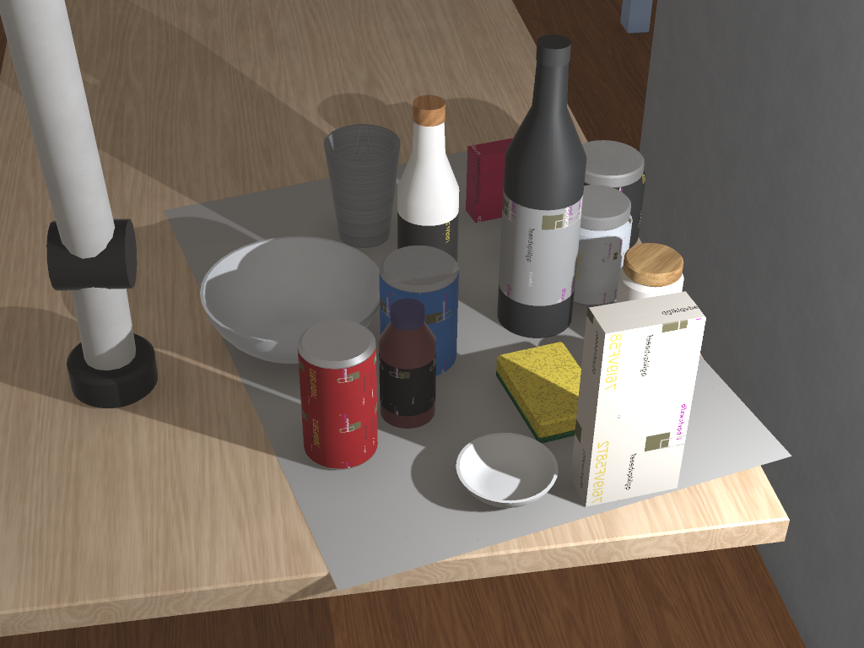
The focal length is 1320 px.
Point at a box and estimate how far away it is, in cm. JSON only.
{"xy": [635, 396], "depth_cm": 106.5}
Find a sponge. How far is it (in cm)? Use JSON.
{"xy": [542, 389], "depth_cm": 121.4}
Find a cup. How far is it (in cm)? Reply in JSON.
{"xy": [363, 181], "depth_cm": 137.9}
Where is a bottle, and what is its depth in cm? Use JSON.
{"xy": [407, 367], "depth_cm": 116.2}
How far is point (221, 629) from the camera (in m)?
1.97
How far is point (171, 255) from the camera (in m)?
1.43
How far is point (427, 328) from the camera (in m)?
1.17
